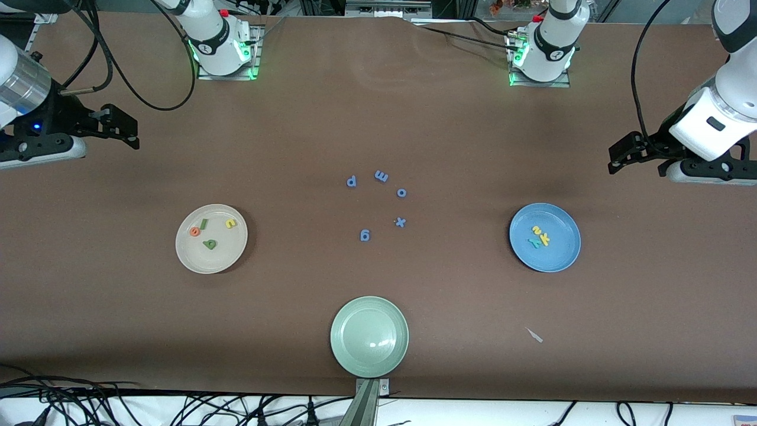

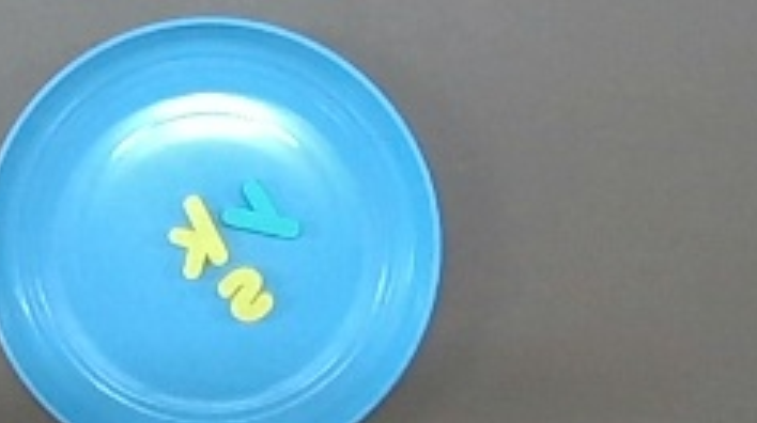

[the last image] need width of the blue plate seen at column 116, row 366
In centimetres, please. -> 19.7 cm
